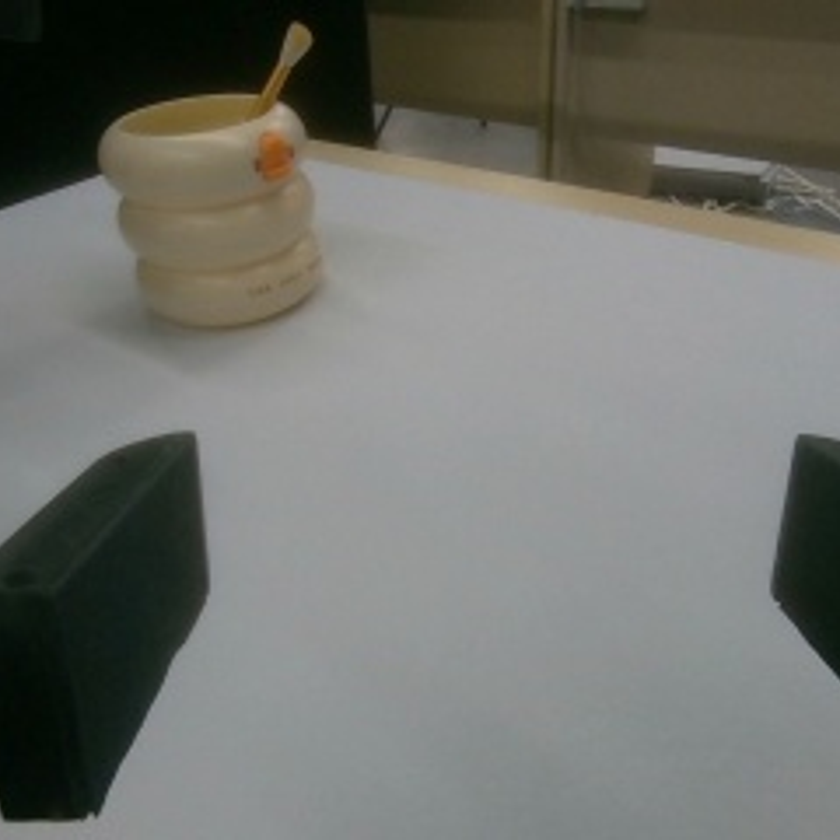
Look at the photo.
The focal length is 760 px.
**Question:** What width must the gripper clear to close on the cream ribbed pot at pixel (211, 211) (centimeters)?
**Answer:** 9.6 cm

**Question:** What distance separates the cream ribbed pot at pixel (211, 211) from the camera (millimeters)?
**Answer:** 364 mm

